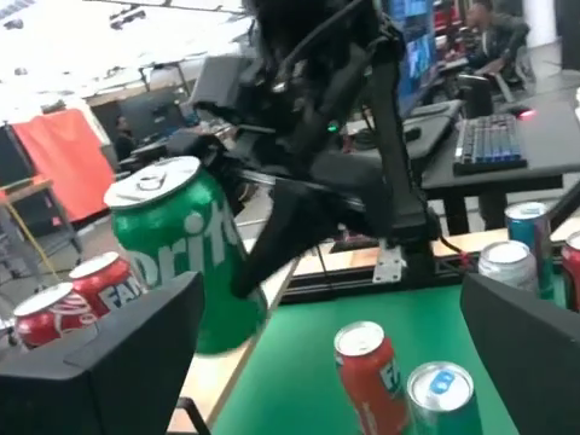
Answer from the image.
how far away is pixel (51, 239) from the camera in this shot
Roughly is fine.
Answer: 4.4m
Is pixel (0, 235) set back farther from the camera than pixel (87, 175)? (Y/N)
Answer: N
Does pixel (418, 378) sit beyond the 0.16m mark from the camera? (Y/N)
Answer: Y
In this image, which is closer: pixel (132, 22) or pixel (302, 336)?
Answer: pixel (302, 336)
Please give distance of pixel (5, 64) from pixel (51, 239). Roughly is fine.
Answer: 2.2m
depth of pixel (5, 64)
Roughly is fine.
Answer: 4.6m
